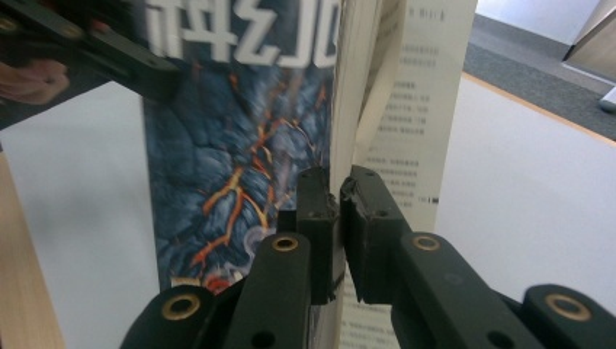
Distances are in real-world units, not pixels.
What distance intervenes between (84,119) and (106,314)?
28.7 cm

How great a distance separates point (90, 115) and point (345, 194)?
1.526 feet

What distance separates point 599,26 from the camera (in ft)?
5.096

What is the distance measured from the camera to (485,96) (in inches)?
15.61

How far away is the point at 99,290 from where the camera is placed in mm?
272

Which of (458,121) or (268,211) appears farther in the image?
(458,121)

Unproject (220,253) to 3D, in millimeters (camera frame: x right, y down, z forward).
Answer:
(-51, 46, 184)

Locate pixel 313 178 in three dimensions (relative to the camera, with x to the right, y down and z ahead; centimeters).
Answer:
(0.2, 0.1, 10.9)

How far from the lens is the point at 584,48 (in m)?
1.536

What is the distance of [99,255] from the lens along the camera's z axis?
0.294 meters

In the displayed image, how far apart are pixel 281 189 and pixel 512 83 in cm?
161.5

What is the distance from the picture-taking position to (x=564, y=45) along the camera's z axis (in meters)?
1.457

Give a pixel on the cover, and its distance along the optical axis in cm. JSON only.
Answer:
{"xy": [240, 146], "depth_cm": 18.3}

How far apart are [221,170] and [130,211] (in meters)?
0.194

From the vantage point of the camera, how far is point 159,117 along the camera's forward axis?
6.65 inches

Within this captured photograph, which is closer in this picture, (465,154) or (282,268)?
(282,268)

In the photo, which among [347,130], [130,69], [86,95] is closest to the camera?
[347,130]

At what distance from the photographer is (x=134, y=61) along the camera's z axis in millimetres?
141
